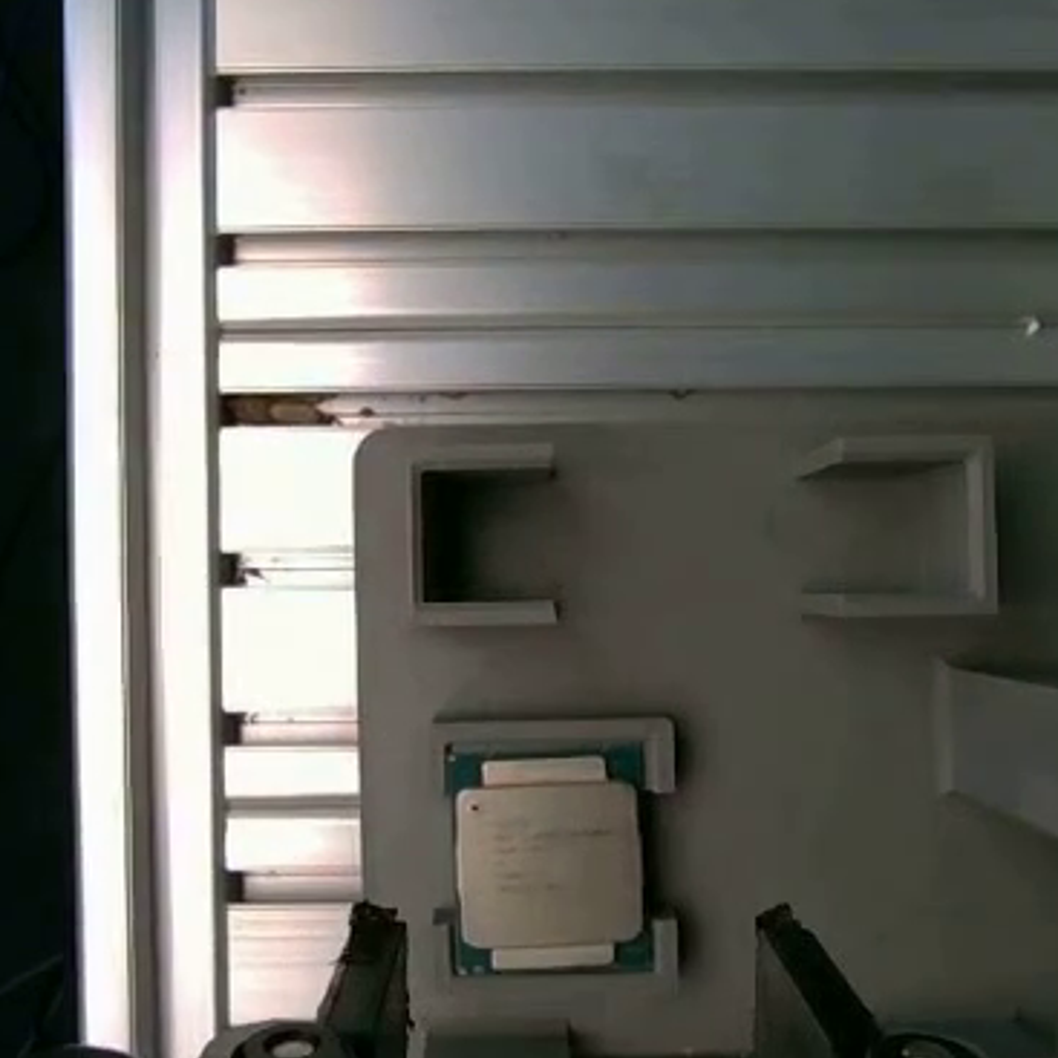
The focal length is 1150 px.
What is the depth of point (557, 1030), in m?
0.278
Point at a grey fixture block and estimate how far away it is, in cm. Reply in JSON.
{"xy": [912, 497], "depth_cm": 27.7}
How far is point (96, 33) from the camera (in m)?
0.282
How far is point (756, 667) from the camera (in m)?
0.279
